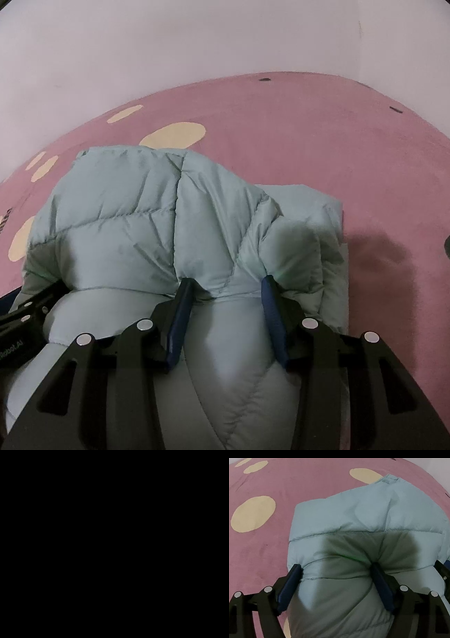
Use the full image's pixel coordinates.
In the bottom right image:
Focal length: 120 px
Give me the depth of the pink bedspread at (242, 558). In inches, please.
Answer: 4.6 inches
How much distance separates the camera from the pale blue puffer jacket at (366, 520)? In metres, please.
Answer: 0.101 metres
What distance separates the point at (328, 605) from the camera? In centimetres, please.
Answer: 7.9 centimetres
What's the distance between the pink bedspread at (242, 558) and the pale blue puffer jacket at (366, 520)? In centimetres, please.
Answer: 16.0 centimetres
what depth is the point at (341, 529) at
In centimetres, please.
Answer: 10.1 centimetres
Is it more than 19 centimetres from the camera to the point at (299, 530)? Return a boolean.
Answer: false
